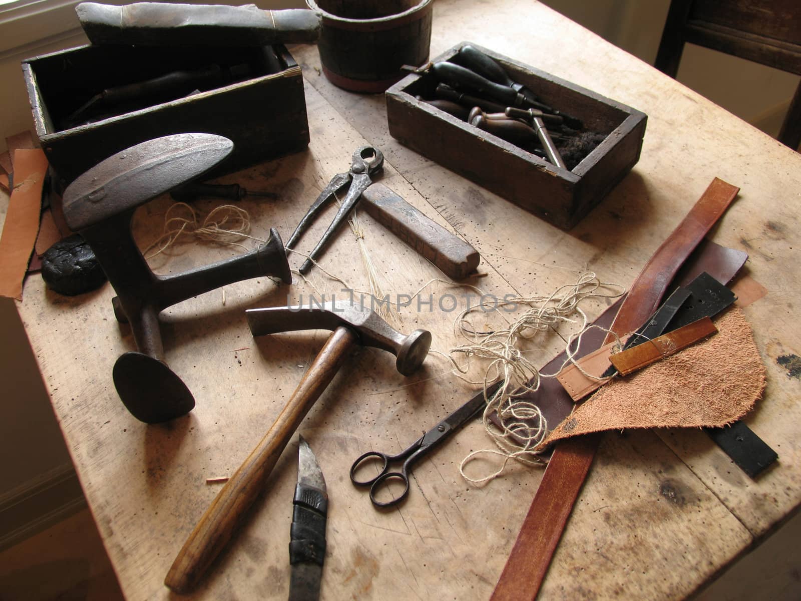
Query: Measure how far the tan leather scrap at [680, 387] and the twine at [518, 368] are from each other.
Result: 13.0 centimeters.
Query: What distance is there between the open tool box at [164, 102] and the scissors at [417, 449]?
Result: 49.8 centimeters.
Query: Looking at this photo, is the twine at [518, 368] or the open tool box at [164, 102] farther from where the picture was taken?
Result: The open tool box.
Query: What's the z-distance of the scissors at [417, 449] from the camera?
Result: 63.4 centimeters.
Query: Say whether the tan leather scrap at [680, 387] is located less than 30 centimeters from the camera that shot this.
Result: No.
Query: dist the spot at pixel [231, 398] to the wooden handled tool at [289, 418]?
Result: 7.2 centimeters.
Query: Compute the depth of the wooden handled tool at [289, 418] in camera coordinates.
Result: 63.4 centimeters.
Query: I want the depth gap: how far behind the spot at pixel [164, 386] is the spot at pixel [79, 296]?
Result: 13.2 centimeters.
